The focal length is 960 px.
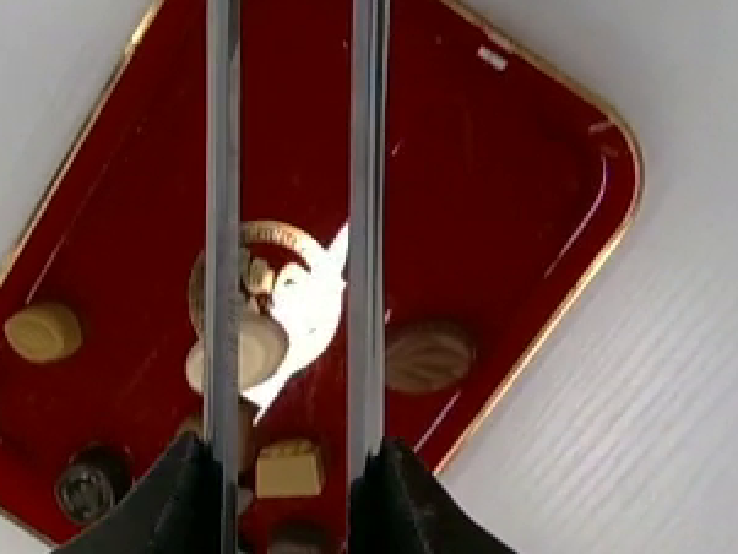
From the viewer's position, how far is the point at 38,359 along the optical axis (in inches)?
13.27

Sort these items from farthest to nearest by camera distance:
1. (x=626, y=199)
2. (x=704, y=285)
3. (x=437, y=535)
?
(x=704, y=285) → (x=626, y=199) → (x=437, y=535)

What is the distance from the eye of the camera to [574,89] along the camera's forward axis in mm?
312

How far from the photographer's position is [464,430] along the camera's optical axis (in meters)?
0.329

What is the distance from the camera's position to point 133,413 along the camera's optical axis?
1.157 ft

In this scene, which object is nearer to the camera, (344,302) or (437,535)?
(437,535)

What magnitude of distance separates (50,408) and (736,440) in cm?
25.1

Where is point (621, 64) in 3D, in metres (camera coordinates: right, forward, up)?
(0.083, 0.327, 0.070)

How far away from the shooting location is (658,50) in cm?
32.5

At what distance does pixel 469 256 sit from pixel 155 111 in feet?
0.393

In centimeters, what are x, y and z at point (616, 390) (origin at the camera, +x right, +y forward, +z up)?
(8.7, 34.4, -4.1)

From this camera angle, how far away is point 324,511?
1.161ft

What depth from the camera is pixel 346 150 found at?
33.3 centimetres

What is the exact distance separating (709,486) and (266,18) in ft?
0.745

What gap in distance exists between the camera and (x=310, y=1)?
326 millimetres

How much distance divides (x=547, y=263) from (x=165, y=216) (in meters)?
0.134

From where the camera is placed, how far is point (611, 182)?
1.051 feet

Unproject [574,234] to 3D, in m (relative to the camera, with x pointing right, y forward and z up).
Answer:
(0.069, 0.329, 0.014)

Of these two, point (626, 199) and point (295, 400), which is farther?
point (295, 400)

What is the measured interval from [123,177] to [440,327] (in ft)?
0.404

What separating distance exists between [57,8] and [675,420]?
0.261 metres

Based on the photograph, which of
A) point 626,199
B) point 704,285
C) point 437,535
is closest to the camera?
point 437,535
